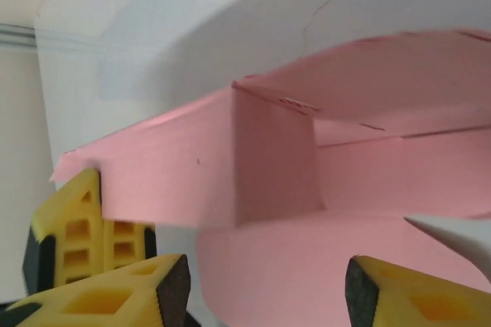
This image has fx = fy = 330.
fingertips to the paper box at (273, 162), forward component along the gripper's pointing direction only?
1.5 centimetres.
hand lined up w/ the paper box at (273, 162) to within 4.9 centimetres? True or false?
True.
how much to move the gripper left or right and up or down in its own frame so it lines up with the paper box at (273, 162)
0.1 centimetres right; 2.7 centimetres up.
